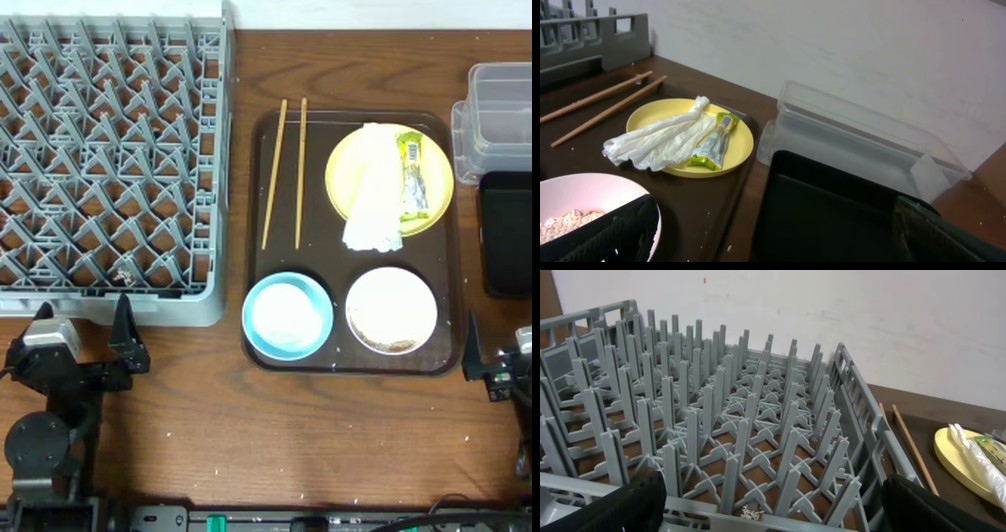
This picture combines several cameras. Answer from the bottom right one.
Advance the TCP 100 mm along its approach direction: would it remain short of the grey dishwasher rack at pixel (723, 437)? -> Yes.
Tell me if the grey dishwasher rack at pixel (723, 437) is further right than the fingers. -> No.
